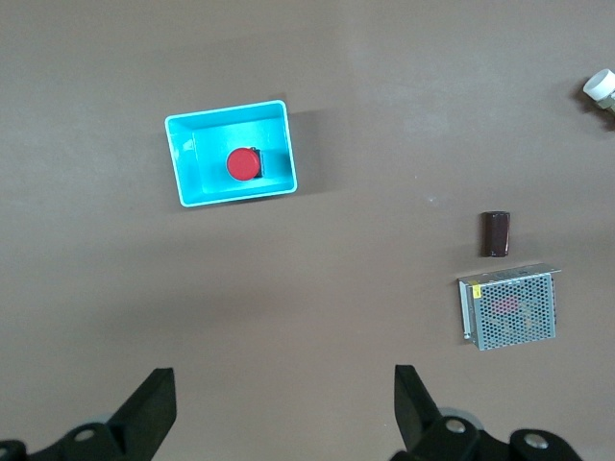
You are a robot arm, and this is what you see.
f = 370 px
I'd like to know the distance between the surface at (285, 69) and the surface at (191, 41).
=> 12.9 cm
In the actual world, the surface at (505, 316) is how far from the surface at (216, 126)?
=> 48.0 cm
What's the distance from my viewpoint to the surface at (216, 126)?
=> 50.2 cm
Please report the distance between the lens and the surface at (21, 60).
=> 49.1 cm
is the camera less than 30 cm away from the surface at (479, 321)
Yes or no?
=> no
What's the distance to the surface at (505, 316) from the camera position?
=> 52.1 cm
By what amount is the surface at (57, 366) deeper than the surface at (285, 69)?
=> 7.8 cm
